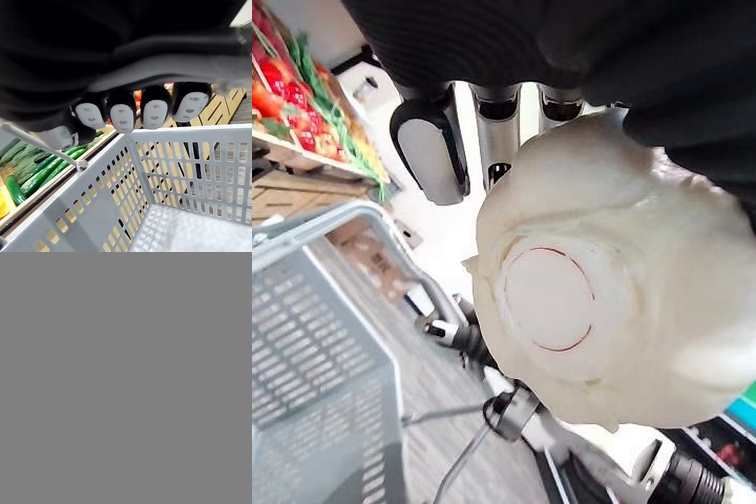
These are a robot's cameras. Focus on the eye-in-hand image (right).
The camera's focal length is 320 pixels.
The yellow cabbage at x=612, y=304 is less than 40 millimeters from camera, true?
No
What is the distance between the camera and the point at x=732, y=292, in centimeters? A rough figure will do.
7 centimeters.
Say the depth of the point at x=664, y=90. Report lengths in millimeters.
Close to 50 millimeters.
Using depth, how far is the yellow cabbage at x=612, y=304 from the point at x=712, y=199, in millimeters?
Looks like 36 millimeters.
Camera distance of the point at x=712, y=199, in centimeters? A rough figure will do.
That's 7 centimeters.
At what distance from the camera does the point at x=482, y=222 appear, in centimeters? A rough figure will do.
About 10 centimeters.
